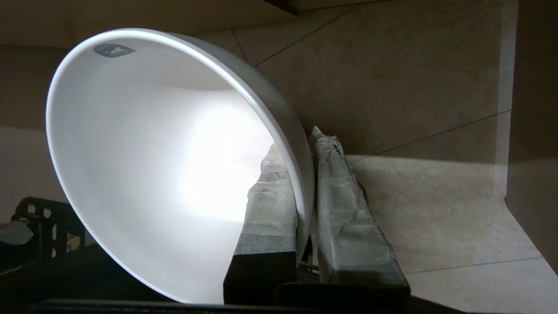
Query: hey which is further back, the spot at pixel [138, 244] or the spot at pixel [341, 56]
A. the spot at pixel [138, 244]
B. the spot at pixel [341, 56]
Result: B.
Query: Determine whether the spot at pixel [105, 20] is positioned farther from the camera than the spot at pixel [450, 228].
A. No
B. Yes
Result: A.
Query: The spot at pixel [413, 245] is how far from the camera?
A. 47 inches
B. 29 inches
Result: B.
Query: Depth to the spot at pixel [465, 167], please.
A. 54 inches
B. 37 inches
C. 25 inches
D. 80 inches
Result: C.
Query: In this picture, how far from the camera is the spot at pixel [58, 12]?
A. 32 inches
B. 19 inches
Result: B.
